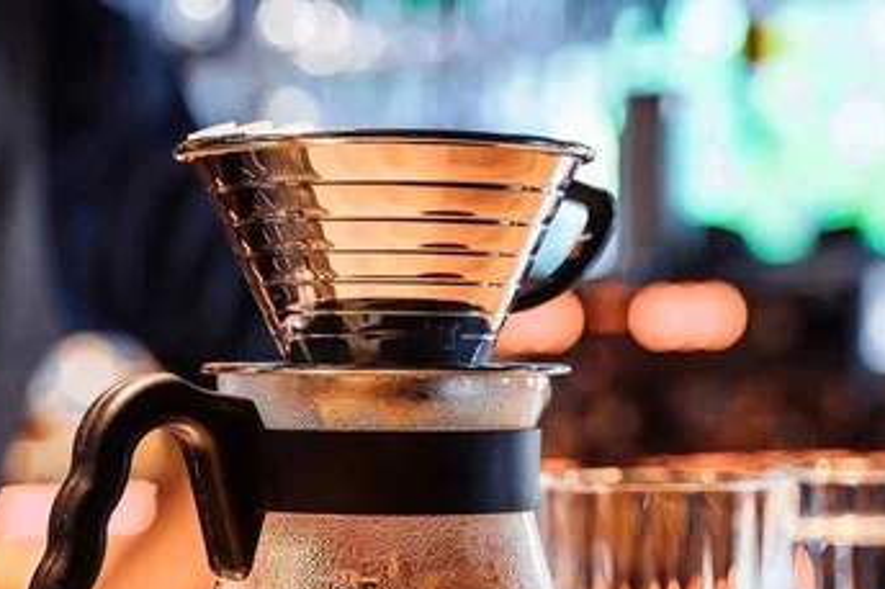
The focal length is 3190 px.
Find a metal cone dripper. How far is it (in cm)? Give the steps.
Location: (394, 237)
Edges: (225, 222), (605, 243)
Size in the image = √((605 − 225)² + (243 − 222)²) = 381 px
Physical size ≈ 10.8 cm
Distance from the camera = focal length × physical size / size in the image = 3190 × 10.8 / 381 = 90.4 cm
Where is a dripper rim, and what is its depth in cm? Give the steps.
Location: (338, 137)
Edges: (183, 142), (590, 147)
Size in the image = √((590 − 183)² + (147 − 142)²) = 407 px
Physical size ≈ 11.6 cm
Distance from the camera = focal length × physical size / size in the image = 3190 × 11.6 / 407 = 90.9 cm
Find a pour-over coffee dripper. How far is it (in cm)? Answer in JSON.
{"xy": [356, 523], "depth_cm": 90.5}
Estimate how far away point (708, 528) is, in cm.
102.8
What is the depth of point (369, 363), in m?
0.914
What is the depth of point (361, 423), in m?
0.903
